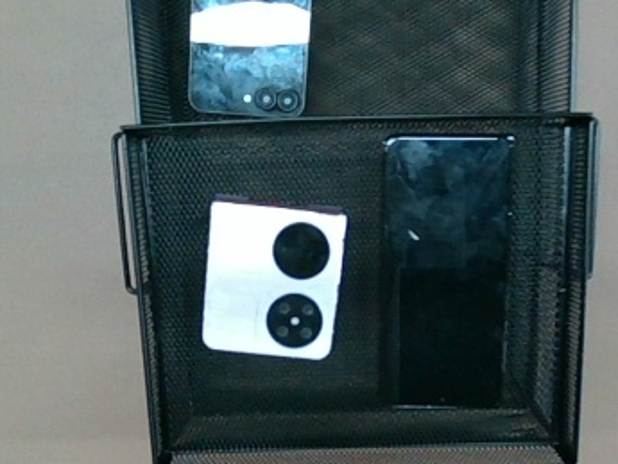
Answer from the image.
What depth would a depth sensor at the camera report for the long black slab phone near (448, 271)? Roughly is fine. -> ~43 centimetres
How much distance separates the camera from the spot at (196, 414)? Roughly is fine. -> ~47 centimetres
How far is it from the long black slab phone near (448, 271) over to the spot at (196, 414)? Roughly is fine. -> ~20 centimetres
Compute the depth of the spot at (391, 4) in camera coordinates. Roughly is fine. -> ~51 centimetres
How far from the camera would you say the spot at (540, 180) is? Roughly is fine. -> ~44 centimetres
